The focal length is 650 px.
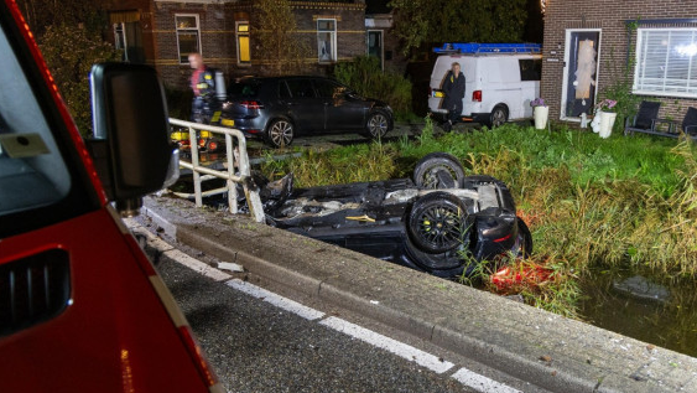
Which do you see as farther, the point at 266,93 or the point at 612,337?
the point at 266,93

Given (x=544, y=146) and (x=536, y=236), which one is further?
(x=544, y=146)

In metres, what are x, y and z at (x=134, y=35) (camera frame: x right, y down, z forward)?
(-8.39, -6.31, 26.56)

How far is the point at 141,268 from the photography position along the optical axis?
183cm

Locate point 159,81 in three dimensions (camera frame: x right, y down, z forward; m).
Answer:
(-0.59, -0.36, 2.10)

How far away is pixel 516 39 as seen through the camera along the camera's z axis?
25131 millimetres

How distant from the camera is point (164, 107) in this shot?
2141mm

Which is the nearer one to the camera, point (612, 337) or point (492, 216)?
point (612, 337)

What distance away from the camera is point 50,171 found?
1849 mm

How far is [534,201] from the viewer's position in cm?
827

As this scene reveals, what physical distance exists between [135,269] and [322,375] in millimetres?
2661

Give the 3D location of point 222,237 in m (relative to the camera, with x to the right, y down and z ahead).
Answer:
(-1.31, 0.43, 6.89)

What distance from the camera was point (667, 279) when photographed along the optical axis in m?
6.77

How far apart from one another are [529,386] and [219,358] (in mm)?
2078

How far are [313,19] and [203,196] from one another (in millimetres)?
18929

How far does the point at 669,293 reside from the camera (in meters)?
6.45

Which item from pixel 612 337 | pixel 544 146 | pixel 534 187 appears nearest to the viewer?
pixel 612 337

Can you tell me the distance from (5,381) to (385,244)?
5.26 m

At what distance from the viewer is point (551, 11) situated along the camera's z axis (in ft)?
54.9

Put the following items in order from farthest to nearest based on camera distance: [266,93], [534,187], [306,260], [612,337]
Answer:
[266,93] > [534,187] > [306,260] > [612,337]

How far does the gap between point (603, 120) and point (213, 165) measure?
9.43m

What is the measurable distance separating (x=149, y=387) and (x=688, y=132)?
14445 millimetres

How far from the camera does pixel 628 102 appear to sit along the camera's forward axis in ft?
49.0
